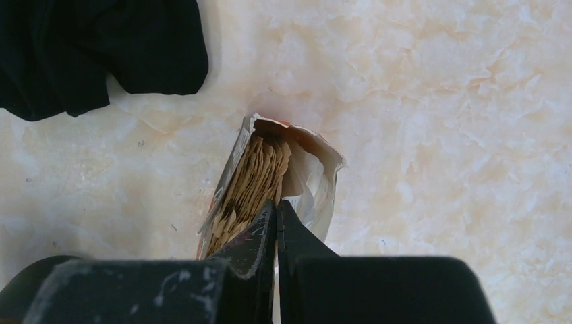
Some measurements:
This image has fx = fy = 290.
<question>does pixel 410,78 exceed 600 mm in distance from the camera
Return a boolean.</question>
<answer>false</answer>
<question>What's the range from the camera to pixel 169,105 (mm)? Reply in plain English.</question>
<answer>Seen from the camera, pixel 169,105 lies at a depth of 256 mm.</answer>
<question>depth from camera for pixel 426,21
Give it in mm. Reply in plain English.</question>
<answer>The camera's distance to pixel 426,21 comes out to 273 mm.</answer>
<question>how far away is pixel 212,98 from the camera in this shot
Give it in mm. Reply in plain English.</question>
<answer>The z-distance from the camera to pixel 212,98 is 260 mm.</answer>
